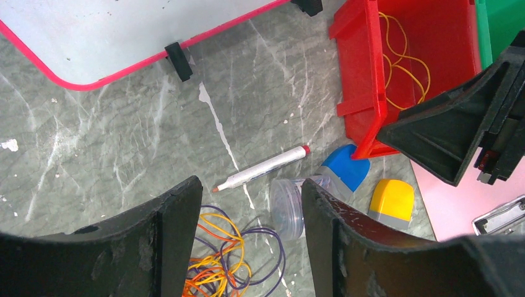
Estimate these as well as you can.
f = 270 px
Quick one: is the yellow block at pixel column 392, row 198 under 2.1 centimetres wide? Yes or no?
No.
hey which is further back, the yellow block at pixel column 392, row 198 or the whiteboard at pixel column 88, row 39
the yellow block
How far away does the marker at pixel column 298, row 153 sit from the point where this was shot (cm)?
Roughly 28.7 centimetres.
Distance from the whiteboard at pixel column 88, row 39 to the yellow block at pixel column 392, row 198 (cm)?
About 32.9 centimetres.
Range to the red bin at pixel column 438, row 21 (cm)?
Maybe 28.9 centimetres.
